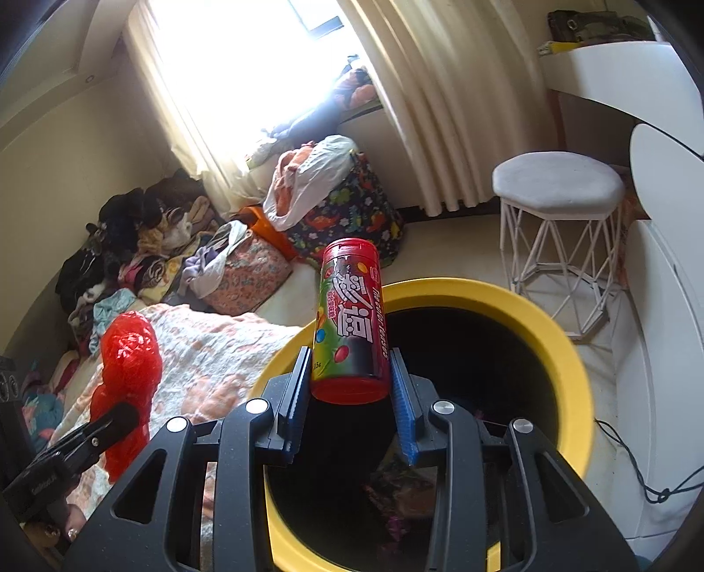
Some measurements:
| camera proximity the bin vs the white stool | the bin |
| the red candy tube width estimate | 32 millimeters |
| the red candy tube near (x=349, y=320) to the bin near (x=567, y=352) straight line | 151 millimeters |
